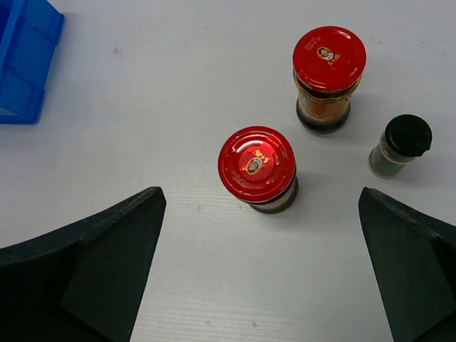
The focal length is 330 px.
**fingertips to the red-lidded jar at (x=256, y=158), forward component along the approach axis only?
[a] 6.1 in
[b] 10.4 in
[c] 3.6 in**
[c]

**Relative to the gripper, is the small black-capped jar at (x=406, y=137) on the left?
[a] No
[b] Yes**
[a]

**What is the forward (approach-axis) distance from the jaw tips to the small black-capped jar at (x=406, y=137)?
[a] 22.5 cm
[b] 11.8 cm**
[b]

